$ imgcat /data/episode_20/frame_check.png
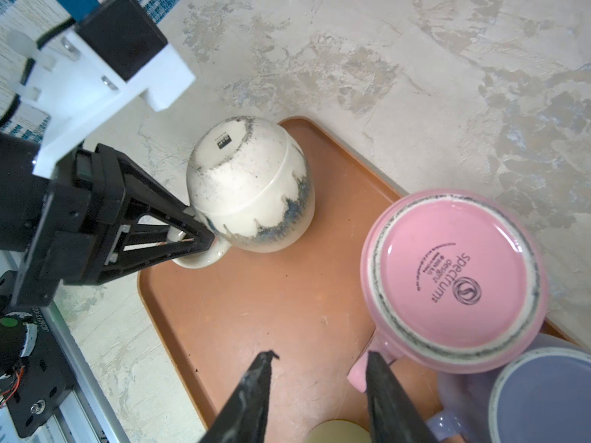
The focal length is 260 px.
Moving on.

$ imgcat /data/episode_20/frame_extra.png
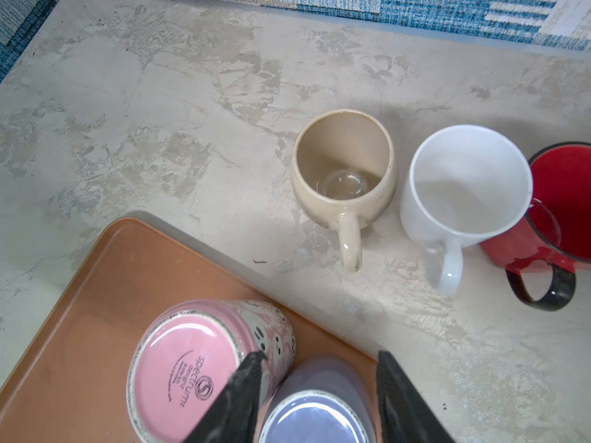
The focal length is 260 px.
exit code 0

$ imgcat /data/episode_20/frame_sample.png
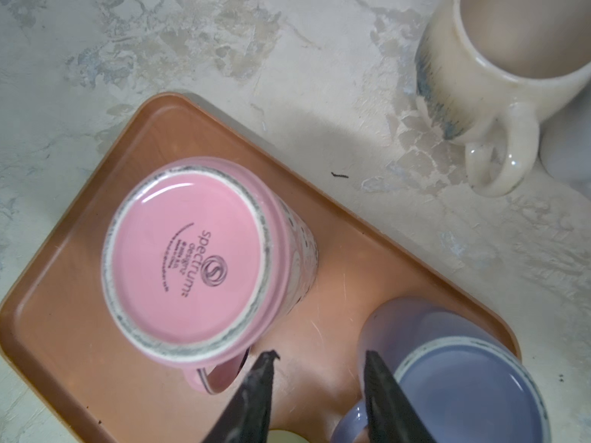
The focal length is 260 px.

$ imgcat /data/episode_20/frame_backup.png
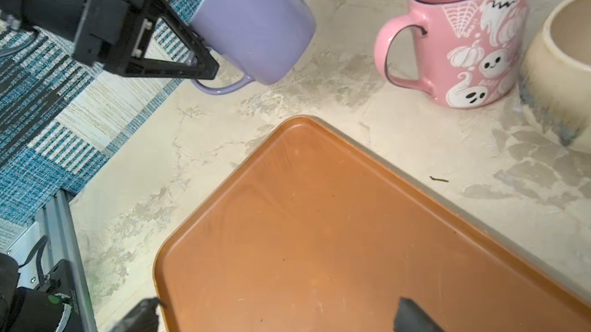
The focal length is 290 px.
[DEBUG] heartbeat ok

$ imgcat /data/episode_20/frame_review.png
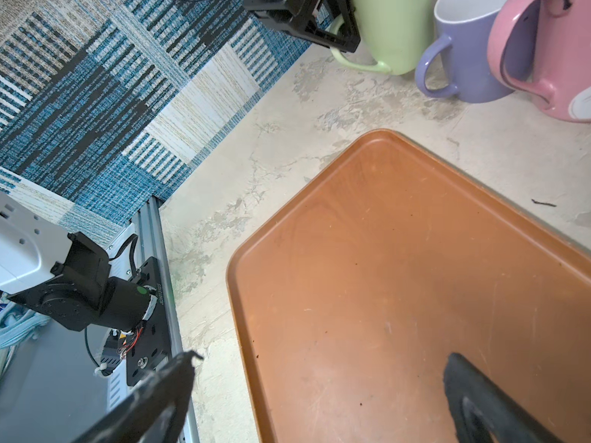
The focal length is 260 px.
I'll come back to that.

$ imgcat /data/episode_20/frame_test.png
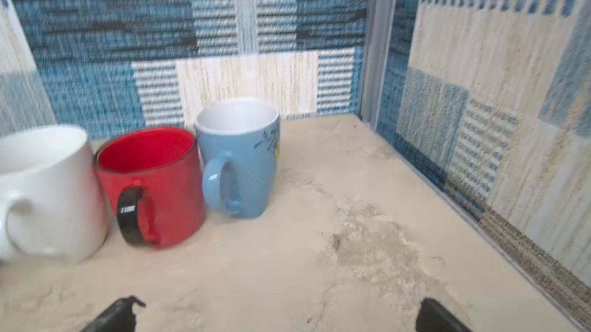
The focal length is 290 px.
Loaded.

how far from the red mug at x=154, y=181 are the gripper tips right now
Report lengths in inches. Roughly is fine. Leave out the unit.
7
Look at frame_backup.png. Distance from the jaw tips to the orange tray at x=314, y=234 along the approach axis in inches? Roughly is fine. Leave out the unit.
6
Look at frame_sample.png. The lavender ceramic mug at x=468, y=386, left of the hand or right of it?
right
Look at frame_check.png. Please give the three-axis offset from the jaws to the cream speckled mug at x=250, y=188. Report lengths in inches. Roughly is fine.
2 to the left, 1 up, 4 forward
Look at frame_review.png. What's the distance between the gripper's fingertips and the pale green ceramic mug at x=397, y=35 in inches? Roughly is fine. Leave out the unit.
12
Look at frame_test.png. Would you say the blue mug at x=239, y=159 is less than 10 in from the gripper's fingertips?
Yep
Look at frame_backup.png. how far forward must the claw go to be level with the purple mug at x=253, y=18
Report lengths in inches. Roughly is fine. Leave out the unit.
7
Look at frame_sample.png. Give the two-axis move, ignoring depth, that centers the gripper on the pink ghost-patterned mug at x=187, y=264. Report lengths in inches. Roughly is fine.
2 to the left, 1 up
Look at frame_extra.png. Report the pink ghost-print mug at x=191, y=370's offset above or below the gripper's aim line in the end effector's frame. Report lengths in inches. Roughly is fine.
2 down
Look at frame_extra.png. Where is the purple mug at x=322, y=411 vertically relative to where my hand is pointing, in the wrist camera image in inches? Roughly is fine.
4 down
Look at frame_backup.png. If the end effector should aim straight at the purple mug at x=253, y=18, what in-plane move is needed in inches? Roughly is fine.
1 to the left, 3 up
